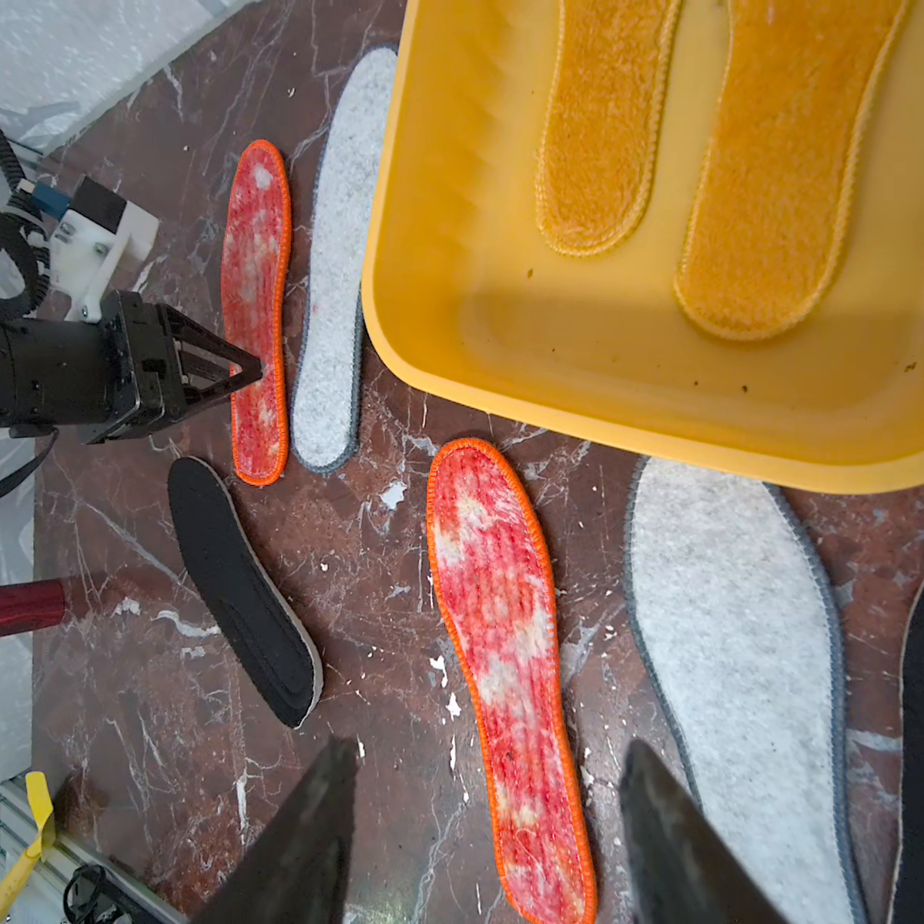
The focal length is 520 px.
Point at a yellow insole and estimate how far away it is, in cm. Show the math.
Location: (599, 142)
Edges: (546, 116), (658, 132)
Apparent size = sqrt((658 - 546)^2 + (132 - 116)^2) = 113 px
True size: about 5.6 cm
Depth = focal length * true size / apparent size = 520 * 5.6 / 113 = 25.8 cm
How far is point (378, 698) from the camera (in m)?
0.33
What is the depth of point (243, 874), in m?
0.07
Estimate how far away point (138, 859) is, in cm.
47.9
